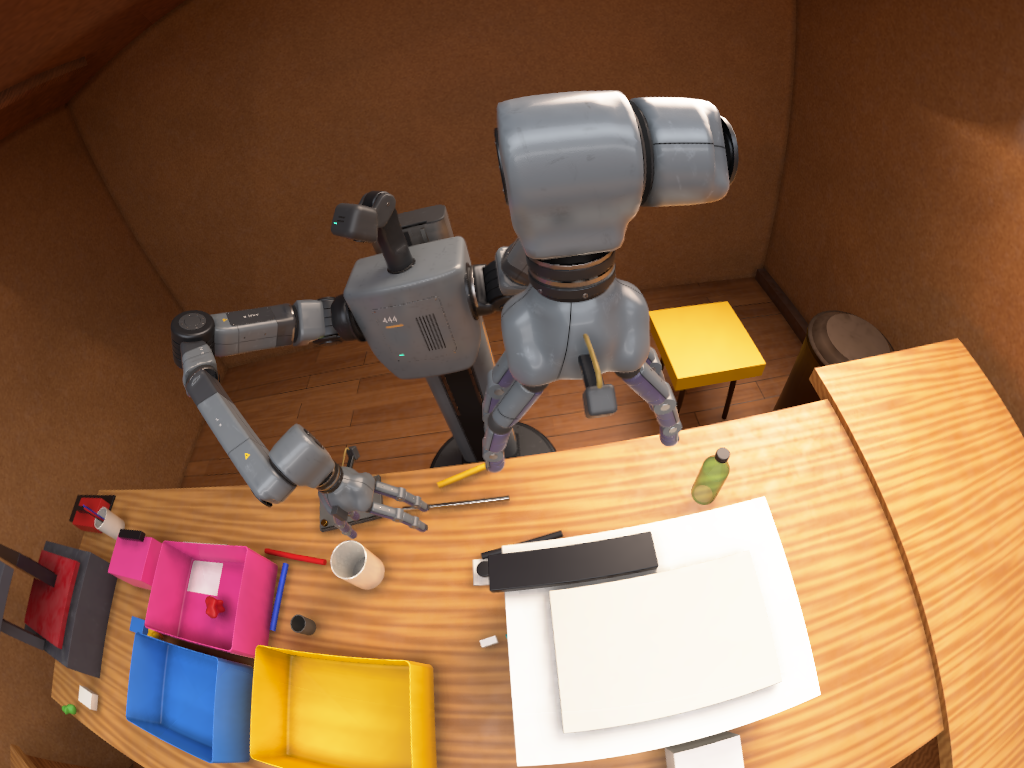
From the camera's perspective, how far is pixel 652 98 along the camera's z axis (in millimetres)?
188

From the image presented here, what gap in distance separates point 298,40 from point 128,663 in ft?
8.744

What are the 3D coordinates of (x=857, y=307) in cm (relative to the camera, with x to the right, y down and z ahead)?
(186.6, -41.3, 169.6)

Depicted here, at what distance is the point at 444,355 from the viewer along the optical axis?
40.34 inches

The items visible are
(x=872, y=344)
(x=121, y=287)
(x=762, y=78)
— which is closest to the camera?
(x=872, y=344)

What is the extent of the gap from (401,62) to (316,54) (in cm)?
45.2

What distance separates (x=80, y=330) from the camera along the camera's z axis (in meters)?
1.543

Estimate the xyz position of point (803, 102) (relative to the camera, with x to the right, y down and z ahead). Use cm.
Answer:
(167.0, -161.3, 160.0)

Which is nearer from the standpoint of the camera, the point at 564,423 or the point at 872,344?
the point at 872,344

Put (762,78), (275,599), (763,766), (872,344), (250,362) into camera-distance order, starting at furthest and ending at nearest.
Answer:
(250,362) > (762,78) > (872,344) > (275,599) > (763,766)

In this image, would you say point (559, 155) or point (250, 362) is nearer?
point (559, 155)

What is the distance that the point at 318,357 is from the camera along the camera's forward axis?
2.884 meters

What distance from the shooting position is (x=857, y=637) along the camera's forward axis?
551mm

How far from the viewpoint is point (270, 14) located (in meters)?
1.244

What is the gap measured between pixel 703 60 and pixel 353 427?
2.904 metres

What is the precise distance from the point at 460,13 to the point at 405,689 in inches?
98.09

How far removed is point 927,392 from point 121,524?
2.770m

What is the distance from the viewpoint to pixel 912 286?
1.249 metres

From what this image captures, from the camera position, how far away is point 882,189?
50.17 inches

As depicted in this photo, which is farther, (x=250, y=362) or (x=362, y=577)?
(x=250, y=362)

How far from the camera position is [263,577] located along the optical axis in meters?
0.815

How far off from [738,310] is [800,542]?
2165 mm

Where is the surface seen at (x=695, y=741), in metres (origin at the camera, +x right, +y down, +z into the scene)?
(0.328, 0.640, 0.504)
